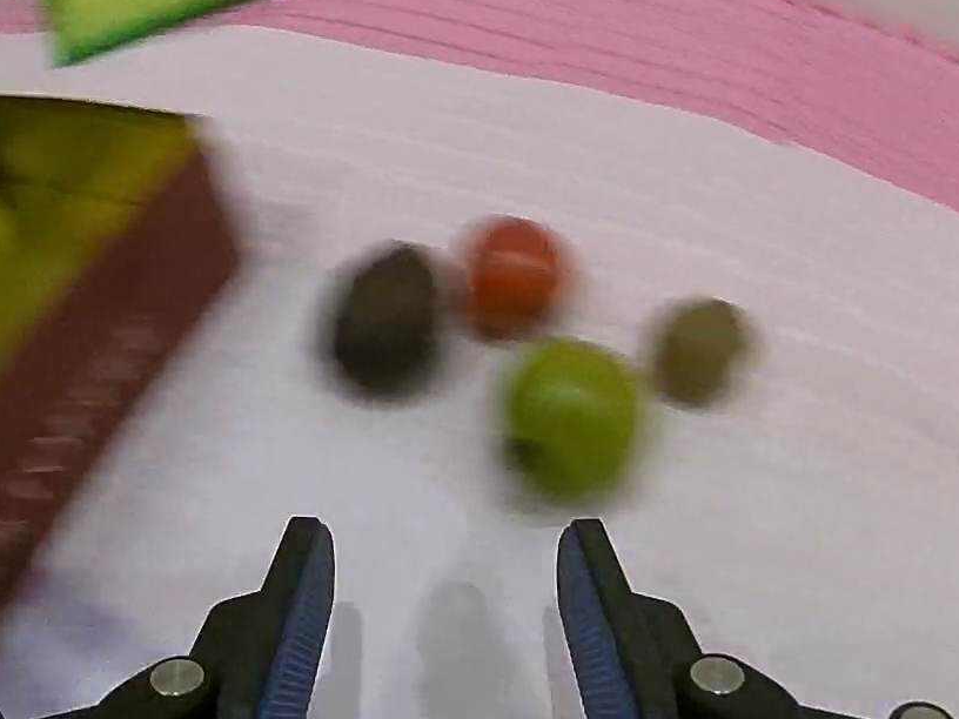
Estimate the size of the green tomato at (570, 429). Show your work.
Real size ~ 3.4 cm
Edge pixels: (568, 499), (574, 340)
Size in pixels = sqrt((574 - 568)**2 + (499 - 340)**2) = 159 px
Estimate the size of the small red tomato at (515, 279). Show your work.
Real size ~ 3.0 cm
Edge pixels: (515, 219), (515, 335)
Size in pixels = 335 - 219 = 116 px
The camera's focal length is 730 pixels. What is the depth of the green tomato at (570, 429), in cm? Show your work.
Distance from the camera = focal length * real size / size in pixels = 730 * 3.4 / 159 = 15.6 cm
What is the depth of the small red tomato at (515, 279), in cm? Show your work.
Distance from the camera = focal length * real size / size in pixels = 730 * 3.0 / 116 = 18.9 cm
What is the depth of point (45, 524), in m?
0.157
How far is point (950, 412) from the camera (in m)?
0.166
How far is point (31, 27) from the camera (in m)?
0.392
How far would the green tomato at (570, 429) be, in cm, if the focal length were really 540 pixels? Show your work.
Distance from the camera = focal length * real size / size in pixels = 540 * 3.4 / 159 = 11.5 cm
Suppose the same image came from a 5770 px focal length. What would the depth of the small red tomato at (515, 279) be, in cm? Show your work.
Distance from the camera = focal length * real size / size in pixels = 5770 * 3.0 / 116 = 149.2 cm
